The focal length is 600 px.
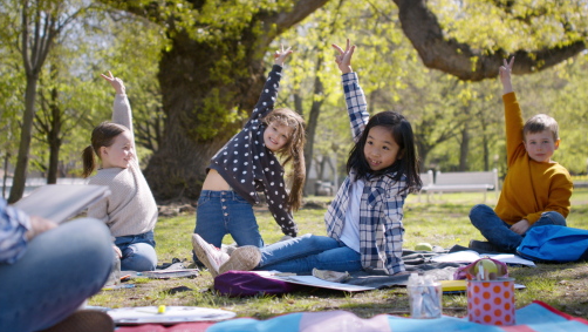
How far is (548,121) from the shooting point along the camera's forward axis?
5.52 metres

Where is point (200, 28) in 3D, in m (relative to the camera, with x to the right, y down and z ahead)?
(-1.79, -2.63, 11.62)

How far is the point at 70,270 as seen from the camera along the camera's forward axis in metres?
1.90

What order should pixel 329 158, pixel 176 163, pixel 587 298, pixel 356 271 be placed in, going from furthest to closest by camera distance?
pixel 329 158 → pixel 176 163 → pixel 356 271 → pixel 587 298

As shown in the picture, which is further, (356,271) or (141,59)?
(141,59)

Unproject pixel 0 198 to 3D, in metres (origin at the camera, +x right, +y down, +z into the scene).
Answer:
(-0.85, 0.10, 1.77)

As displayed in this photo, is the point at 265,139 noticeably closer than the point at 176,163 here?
Yes

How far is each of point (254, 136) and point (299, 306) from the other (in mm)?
2365

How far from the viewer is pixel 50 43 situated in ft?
55.9

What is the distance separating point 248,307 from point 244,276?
0.47 m

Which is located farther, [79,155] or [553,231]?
[79,155]

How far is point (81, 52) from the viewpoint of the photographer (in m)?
22.4

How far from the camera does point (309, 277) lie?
416 cm

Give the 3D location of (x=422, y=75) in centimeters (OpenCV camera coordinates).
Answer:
(628, -441, 2949)

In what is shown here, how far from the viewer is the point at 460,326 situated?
8.46 ft

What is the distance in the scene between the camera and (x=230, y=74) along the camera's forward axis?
1273 cm

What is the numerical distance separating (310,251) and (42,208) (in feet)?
8.87

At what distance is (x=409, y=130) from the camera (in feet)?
14.6

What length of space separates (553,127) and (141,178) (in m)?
3.76

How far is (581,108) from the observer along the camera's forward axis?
98.1 ft

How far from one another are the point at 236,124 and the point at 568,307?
33.5ft

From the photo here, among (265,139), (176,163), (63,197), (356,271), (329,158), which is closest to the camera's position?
(63,197)

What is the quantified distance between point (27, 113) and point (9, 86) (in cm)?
455
